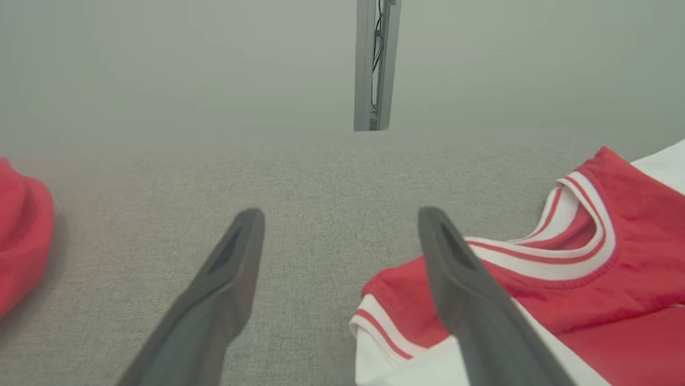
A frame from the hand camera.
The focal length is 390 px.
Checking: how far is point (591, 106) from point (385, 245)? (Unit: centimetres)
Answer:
70.5 centimetres.
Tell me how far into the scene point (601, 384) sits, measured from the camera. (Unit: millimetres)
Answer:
173 millimetres.
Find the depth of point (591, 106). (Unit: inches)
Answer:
29.7 inches.
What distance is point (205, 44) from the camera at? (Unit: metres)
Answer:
0.636 metres.
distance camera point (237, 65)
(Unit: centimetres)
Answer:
66.1 centimetres.
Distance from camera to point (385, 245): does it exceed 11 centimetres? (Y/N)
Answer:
Y.
